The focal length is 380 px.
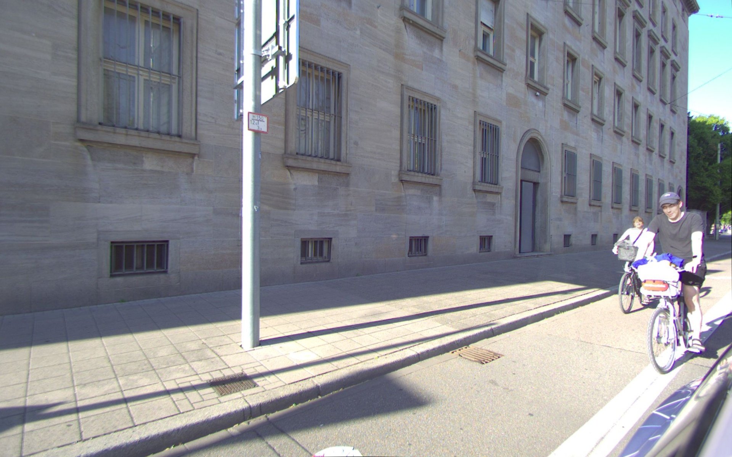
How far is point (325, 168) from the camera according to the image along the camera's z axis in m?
8.20

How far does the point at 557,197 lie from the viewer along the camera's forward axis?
15.9 metres

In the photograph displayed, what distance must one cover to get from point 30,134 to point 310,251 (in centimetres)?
496

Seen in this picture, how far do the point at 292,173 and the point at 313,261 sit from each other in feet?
6.10

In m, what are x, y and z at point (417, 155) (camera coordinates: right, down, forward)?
(1.54, -1.81, 10.40)

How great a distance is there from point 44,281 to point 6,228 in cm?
82

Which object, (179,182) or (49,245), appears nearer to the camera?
(49,245)

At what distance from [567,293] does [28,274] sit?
9.21 meters

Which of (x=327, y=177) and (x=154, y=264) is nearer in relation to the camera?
(x=154, y=264)

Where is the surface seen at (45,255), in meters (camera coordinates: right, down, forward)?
(-4.39, 0.42, 5.26)

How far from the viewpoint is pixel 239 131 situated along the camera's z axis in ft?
23.2

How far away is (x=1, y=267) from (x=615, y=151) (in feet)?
80.5

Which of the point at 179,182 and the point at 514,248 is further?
the point at 514,248

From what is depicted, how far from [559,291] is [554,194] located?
900cm

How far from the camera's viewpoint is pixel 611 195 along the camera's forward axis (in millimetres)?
20239

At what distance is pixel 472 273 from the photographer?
9.70m

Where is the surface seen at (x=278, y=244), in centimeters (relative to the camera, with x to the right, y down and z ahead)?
(-165, 40, 758)

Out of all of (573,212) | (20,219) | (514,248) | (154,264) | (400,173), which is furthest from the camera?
(573,212)

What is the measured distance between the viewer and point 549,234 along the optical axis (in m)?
15.4

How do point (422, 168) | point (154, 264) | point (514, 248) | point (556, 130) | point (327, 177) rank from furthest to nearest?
point (556, 130) → point (514, 248) → point (422, 168) → point (327, 177) → point (154, 264)

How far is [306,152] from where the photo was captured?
7.99 meters

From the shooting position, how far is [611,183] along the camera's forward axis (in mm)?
20242

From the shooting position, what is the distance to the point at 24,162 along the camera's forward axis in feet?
16.8
